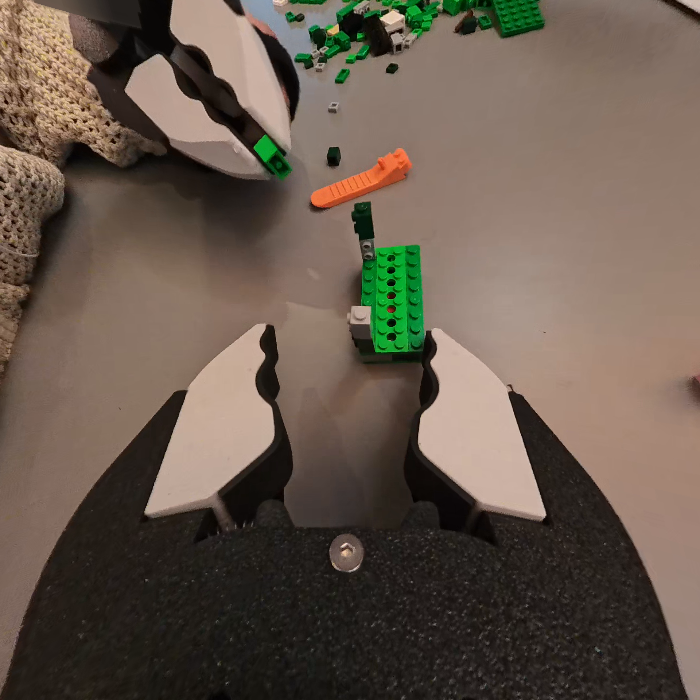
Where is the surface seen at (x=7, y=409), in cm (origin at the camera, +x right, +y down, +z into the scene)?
(-22.2, 3.8, 19.0)

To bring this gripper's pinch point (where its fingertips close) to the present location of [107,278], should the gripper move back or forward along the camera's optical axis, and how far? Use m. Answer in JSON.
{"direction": "forward", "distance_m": 0.078}

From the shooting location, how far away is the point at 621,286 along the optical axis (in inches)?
5.99

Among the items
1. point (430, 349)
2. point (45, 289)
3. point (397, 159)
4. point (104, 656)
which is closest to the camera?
point (104, 656)

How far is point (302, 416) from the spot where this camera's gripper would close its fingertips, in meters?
0.053

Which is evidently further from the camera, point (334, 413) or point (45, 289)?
point (45, 289)

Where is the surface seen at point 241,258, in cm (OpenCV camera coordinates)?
(-7.6, -6.4, 20.6)

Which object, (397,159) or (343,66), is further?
(343,66)

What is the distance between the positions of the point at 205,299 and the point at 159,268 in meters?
0.053

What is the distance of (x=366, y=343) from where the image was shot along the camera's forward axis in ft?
0.444

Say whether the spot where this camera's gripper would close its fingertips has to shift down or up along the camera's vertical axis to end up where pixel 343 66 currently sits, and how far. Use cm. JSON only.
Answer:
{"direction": "up", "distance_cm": 25.5}

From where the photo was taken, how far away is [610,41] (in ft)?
0.735

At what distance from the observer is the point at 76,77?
0.757 feet

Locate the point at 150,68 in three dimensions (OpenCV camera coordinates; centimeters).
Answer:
(-10.0, -14.0, 14.6)

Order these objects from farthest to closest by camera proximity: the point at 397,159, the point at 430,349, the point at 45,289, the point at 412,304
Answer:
the point at 45,289, the point at 397,159, the point at 412,304, the point at 430,349

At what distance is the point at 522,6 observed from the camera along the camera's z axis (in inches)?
9.72

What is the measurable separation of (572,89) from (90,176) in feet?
1.346

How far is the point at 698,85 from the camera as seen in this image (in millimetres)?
193

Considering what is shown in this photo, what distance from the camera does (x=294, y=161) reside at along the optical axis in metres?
0.235

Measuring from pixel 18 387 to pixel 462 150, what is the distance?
344 mm

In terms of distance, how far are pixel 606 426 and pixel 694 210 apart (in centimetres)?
13.7

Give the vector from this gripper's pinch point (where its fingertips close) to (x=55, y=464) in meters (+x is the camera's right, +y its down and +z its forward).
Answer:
(-0.170, 0.076, 0.026)

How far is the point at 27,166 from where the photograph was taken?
21.8cm

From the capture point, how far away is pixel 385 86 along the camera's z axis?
9.88 inches

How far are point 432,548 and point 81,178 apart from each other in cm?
40.2

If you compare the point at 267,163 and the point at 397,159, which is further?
the point at 397,159

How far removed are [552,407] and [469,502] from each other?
0.102 m
